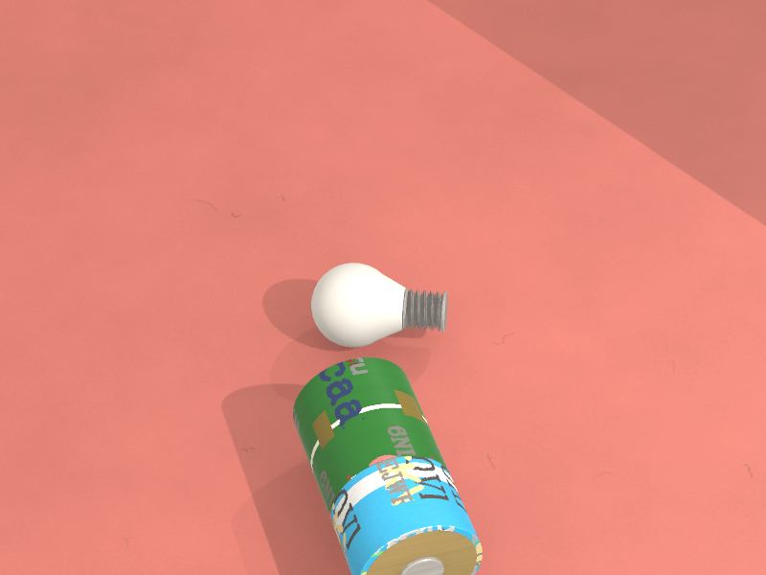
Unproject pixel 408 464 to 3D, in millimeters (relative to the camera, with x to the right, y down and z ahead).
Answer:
(6, 45, 538)

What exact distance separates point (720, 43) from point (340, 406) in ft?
0.756

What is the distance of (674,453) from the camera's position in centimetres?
58.2

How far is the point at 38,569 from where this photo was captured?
1.824 feet

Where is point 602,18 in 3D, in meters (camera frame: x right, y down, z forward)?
(0.075, -0.091, 0.722)

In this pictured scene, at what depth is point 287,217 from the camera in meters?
0.653

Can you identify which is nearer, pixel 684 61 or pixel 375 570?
pixel 375 570

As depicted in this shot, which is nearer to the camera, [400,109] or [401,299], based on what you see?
[401,299]

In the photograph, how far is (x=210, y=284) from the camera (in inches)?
24.88

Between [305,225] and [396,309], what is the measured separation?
6.2 cm

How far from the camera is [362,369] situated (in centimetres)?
56.1

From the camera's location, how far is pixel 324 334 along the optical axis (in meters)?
0.605

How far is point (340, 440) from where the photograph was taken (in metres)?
0.547

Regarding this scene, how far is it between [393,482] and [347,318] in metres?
0.076

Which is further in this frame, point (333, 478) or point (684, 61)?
point (684, 61)

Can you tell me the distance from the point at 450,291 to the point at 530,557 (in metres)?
0.101

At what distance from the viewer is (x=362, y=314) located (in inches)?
23.47
